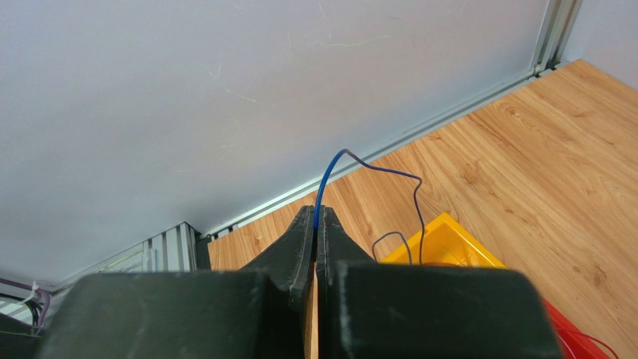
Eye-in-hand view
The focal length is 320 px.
Looking through the camera, the spot at pixel 293,245 is about 9.6 centimeters away.
From where the picture was taken, the spot at pixel 38,336 is about 17.7 centimeters away.
Along the camera's viewing axis, the yellow bin at 449,238 is 38.8 centimeters out.
In this image, the depth of the spot at pixel 115,99 is roughly 39.2 centimeters.
The distance between the lens and the spot at pixel 27,182 is 43.1 centimeters.
